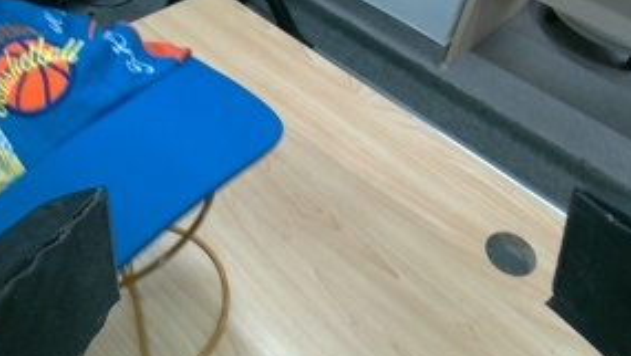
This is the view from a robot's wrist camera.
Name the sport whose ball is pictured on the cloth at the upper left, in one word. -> Basketball
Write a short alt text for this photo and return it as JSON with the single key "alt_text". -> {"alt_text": "A wooden desk with a blue board on a curved wire stand, a colorful cloth on the board, and dark gripper jaws at the lower edges."}
Point (466, 323) and the point @ (89, 147): which is further from the camera? Reply in plain English. -> point (466, 323)
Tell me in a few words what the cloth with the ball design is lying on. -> On the blue board
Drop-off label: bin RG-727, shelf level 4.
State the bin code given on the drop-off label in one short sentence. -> The bin code is RG-727.
